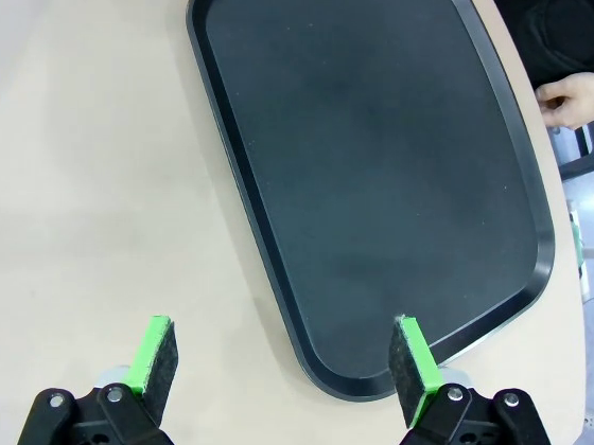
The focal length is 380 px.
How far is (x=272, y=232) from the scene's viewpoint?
251mm

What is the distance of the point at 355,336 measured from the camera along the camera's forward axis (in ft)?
0.862

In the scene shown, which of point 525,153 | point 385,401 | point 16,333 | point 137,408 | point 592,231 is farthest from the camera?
point 592,231

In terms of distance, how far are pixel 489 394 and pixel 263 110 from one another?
1.033ft

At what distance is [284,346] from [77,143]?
19.8cm

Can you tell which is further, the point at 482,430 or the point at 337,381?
the point at 337,381

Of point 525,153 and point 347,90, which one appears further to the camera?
point 525,153

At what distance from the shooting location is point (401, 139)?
0.281m

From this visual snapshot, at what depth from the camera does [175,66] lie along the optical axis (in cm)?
24.3

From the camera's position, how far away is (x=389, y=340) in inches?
10.60

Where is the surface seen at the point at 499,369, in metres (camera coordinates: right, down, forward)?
(0.189, 0.136, 0.304)

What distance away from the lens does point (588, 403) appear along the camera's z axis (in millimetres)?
1552

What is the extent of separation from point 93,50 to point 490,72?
33.9 cm

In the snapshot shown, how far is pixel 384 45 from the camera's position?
28.3 centimetres

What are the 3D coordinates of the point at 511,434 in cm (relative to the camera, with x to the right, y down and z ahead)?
(5.3, 5.2, 7.3)

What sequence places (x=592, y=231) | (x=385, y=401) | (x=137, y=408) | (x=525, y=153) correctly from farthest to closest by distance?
(x=592, y=231) → (x=525, y=153) → (x=385, y=401) → (x=137, y=408)

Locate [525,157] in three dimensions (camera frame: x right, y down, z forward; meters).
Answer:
(0.214, -0.060, 0.310)

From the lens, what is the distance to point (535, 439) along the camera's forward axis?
68 millimetres

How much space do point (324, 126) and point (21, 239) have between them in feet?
0.742

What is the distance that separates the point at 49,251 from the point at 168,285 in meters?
0.086

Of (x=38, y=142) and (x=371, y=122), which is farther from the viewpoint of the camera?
(x=371, y=122)

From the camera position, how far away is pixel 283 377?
252 mm

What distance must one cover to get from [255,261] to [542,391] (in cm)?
33.6
